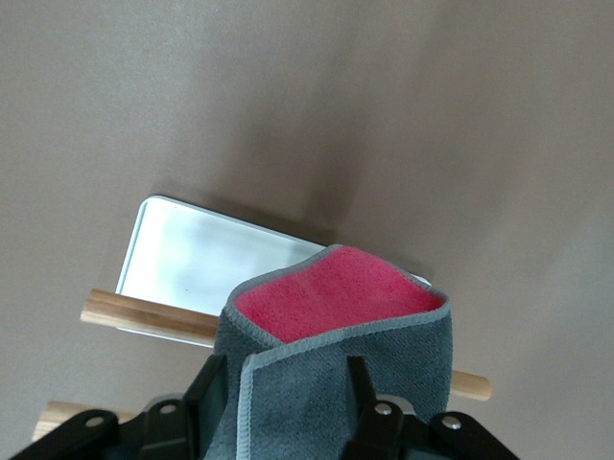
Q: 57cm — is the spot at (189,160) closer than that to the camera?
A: yes
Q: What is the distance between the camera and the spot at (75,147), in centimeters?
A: 23.6cm
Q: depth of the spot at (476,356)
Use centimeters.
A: 37.1cm
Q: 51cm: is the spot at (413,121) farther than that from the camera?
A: no
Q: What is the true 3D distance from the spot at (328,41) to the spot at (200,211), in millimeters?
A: 144mm
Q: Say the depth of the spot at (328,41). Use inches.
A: 9.6in
